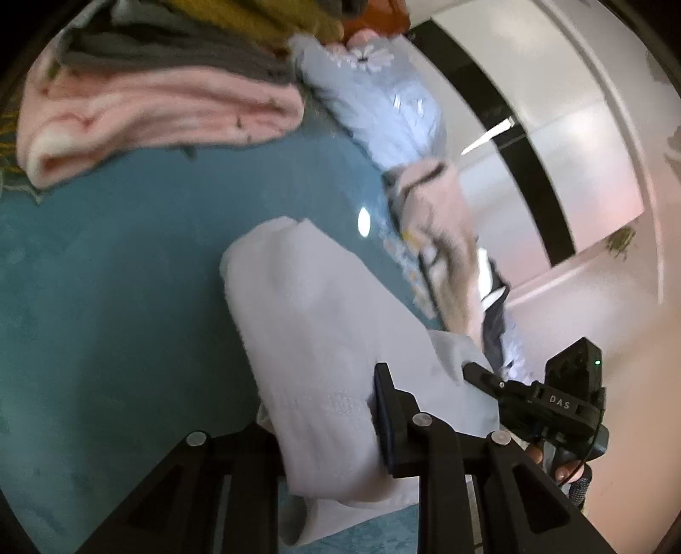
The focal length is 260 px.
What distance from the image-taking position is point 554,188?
1.30 meters

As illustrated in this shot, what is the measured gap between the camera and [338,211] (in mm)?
347

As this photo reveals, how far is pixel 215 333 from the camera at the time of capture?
0.449 ft

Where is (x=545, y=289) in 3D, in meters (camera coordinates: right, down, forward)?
(1.856, -0.076, 1.884)

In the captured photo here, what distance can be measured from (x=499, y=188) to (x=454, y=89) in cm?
76.4

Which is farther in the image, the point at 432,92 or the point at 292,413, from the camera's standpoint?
the point at 432,92

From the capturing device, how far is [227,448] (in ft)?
0.21

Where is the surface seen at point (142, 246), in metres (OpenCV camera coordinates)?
(-0.119, -0.030, 0.117)

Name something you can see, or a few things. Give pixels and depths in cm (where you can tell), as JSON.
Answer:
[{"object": "light blue flowered quilt", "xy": [383, 107], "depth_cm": 71.3}, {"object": "teal bed cover", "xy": [107, 277]}, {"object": "pale lilac-white garment", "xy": [324, 341]}]

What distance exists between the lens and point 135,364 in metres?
0.09

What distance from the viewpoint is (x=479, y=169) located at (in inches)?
57.71

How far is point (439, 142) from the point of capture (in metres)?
0.93

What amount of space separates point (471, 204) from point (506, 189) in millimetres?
294

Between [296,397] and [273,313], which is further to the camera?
[273,313]

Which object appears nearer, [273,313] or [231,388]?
[273,313]

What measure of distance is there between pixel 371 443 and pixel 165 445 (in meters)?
0.10

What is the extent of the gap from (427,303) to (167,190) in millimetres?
422

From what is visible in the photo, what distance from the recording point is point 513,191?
144.8cm
